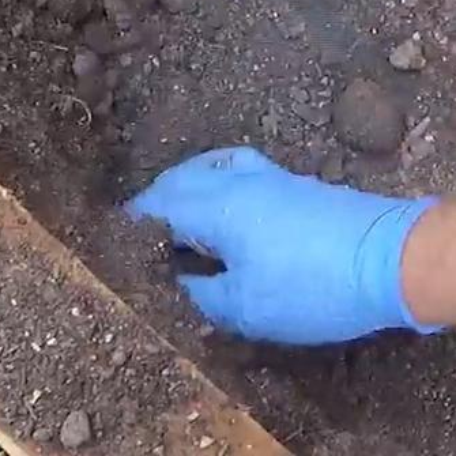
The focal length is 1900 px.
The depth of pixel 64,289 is 94 centimeters.
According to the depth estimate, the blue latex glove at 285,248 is 109 centimeters from the camera.
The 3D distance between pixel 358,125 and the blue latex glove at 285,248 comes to 11 centimeters.
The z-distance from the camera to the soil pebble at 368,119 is 115 centimeters.
